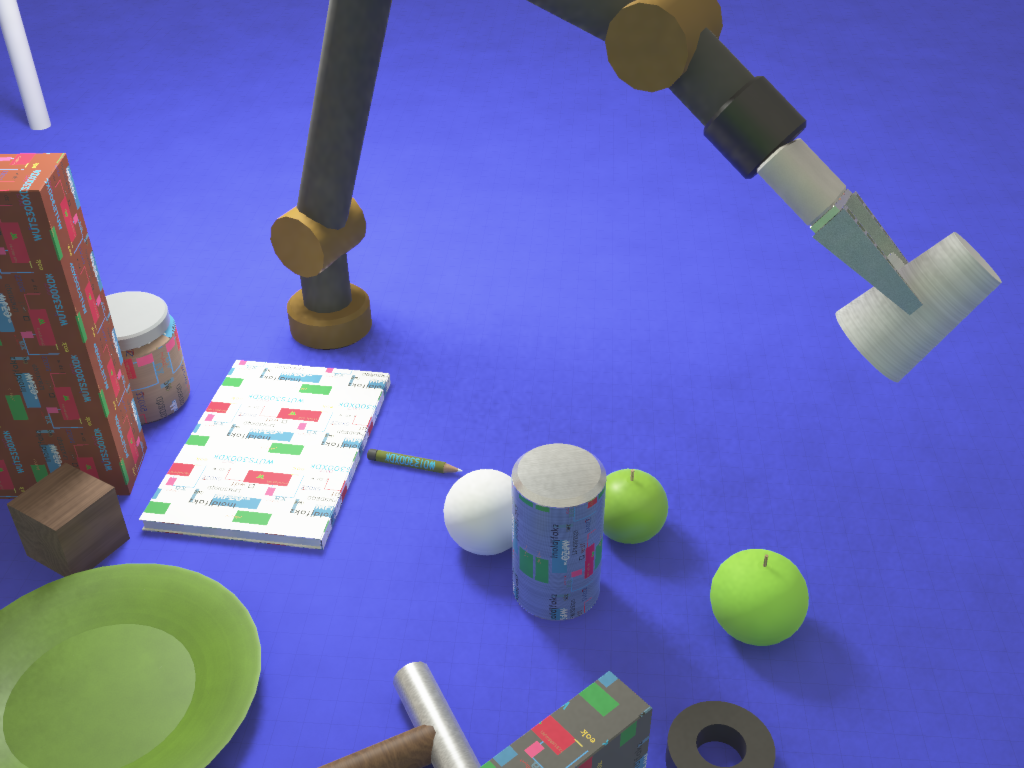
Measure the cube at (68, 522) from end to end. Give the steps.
Real size ≈ 8.8 cm
Edge pixels: (26, 552), (114, 490)
Size in the image = √((114 - 26)² + (552 - 490)²) = 108 px
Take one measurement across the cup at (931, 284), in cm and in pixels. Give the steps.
Real size ≈ 10.1 cm
Edge pixels: (861, 353), (971, 247)
Size in the image = √((971 - 861)² + (353 - 247)²) = 153 px
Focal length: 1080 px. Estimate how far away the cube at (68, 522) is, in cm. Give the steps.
Distance = focal length · real size / size in the image = 1080 · 8.8 / 108 = 88.0 cm
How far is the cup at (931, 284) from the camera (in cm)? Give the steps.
Distance = focal length · real size / size in the image = 1080 · 10.1 / 153 = 71.3 cm
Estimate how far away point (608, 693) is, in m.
0.638
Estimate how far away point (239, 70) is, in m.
1.693
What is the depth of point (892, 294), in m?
0.740
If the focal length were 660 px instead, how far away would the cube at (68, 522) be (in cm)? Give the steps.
Distance = focal length · real size / size in the image = 660 · 8.8 / 108 = 53.8 cm
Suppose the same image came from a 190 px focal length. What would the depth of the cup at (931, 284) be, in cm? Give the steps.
Distance = focal length · real size / size in the image = 190 · 10.1 / 153 = 12.5 cm
